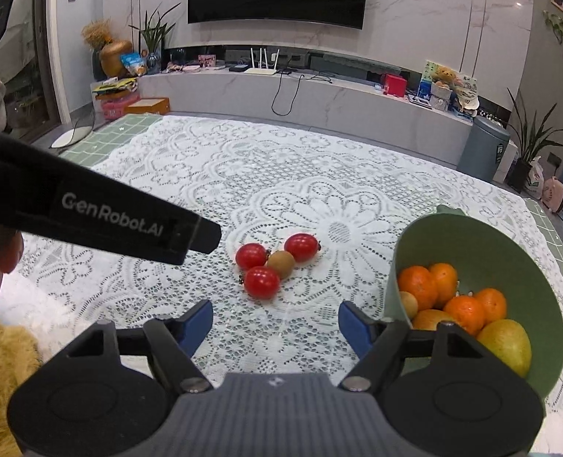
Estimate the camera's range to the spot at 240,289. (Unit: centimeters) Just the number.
25.7
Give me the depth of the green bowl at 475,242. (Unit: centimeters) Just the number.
23.9
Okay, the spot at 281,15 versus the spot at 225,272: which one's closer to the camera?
spot at 225,272
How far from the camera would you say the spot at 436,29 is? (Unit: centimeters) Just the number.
120.1
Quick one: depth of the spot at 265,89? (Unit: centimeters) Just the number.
159.4
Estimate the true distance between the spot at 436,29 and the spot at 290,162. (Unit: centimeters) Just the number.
170.2
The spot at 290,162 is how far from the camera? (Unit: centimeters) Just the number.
45.0
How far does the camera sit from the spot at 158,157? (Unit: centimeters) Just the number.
44.6
